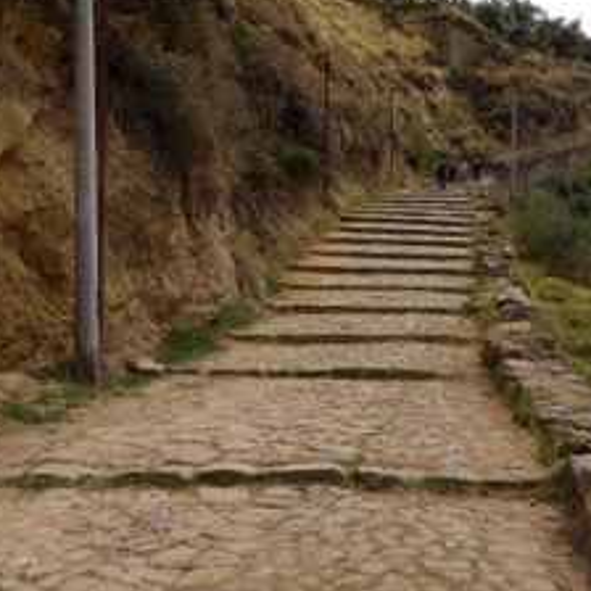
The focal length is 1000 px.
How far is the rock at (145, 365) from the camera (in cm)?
936.3
